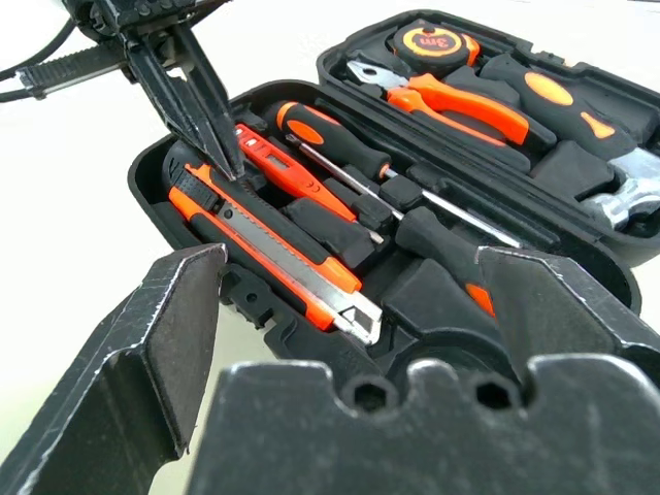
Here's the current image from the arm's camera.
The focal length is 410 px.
What's the distance to the utility knife at x=273, y=242 from the camera position?
[1] 4.8 cm
[2] 20.1 cm
[3] 9.8 cm
-> 2
Tell me how far it is between the pliers at x=454, y=98 and the utility knife at x=273, y=242.
[1] 34.9 cm
[2] 16.1 cm
[3] 75.6 cm
-> 2
In this picture, how far from the camera is the pliers at x=454, y=98?
[1] 106.6 cm
[2] 67.3 cm
[3] 42.5 cm
[4] 26.8 cm
-> 4
What's the range from the camera to pixel x=353, y=109?
[1] 15.8 cm
[2] 25.9 cm
[3] 9.6 cm
-> 2
Camera-to-pixel x=40, y=238 range?
[1] 47.0 cm
[2] 12.4 cm
[3] 24.1 cm
[4] 91.5 cm
-> 3
Which is nearest the camera out of pixel x=392, y=69 and pixel x=289, y=330?
[1] pixel x=392, y=69
[2] pixel x=289, y=330
-> 2
what is distance between pixel x=338, y=92 and pixel x=392, y=69
[1] 2.7 cm
[2] 5.5 cm
[3] 1.3 cm
-> 2
